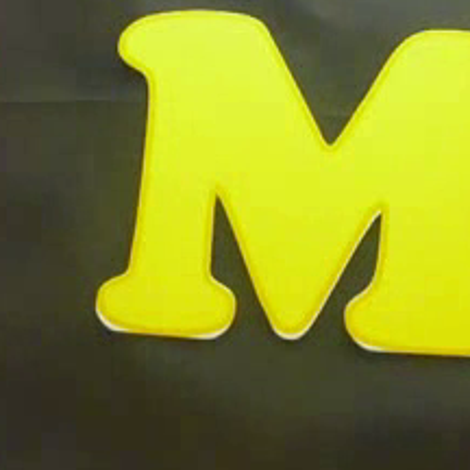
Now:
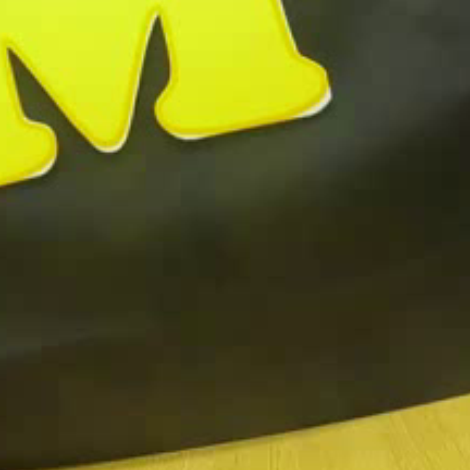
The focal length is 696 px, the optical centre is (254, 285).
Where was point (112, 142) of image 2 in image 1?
[292, 329]
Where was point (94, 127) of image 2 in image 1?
[280, 308]
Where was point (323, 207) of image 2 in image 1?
[464, 439]
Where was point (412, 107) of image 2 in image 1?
out of view
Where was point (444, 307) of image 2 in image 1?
out of view
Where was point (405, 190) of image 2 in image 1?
out of view
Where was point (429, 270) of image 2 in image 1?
out of view
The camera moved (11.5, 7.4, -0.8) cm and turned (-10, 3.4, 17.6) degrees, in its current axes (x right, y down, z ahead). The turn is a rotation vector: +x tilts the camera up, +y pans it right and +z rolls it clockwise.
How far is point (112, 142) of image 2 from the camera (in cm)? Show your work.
Same point in image 1: (292, 329)
Lens distortion: too large to triangulate
Estimated depth ≈ 59.8 cm
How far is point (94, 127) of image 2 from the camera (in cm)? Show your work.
Same point in image 1: (280, 308)
Lens distortion: too large to triangulate
Estimated depth ≈ 59.3 cm
